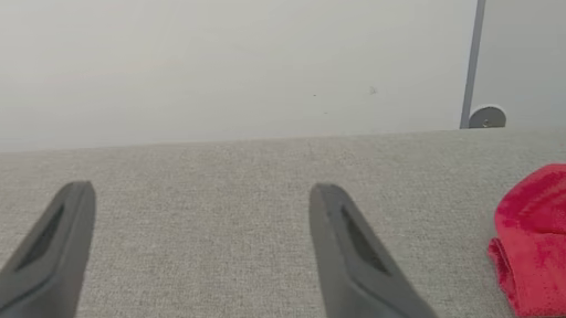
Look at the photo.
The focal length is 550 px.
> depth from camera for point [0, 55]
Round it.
Relative to the camera, point [0, 55] sits at a depth of 58 cm.
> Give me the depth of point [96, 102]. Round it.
The camera depth at point [96, 102] is 63 cm.
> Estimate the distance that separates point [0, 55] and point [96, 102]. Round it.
The real-world distance between point [0, 55] and point [96, 102] is approximately 12 cm.
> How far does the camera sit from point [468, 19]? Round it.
From the viewpoint of this photo, point [468, 19] is 61 cm away.
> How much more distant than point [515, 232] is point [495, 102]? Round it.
From the camera, point [495, 102] is more distant than point [515, 232] by 36 cm.
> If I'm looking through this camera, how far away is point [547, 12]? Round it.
The camera is separated from point [547, 12] by 62 cm.
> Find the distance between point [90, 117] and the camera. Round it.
The distance from the camera to point [90, 117] is 64 cm.
